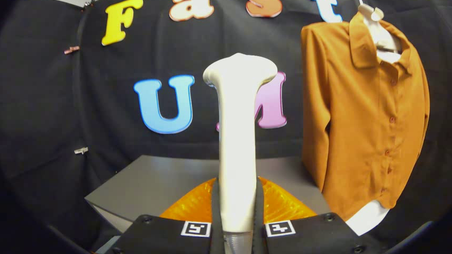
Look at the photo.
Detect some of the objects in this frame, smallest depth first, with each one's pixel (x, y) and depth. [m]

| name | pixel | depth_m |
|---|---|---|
| orange button-up shirt | [365, 116] | 0.301 |
| blue letter U | [147, 90] | 0.768 |

